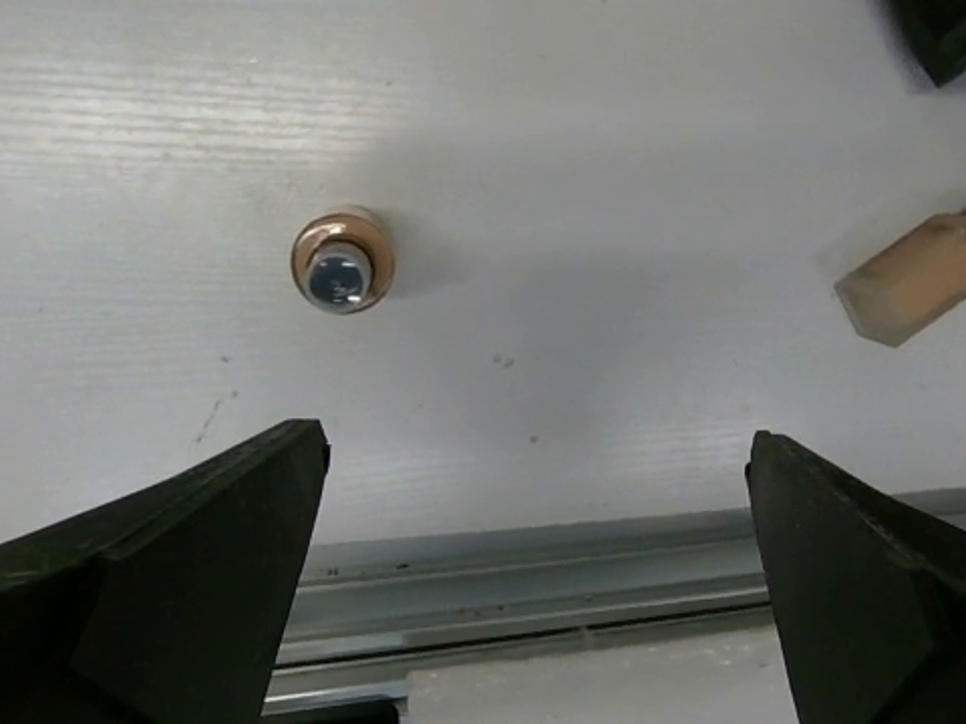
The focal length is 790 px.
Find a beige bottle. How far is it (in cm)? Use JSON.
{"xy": [936, 266], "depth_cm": 36.2}
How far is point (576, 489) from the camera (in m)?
0.380
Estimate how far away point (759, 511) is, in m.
0.141
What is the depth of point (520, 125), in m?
0.334
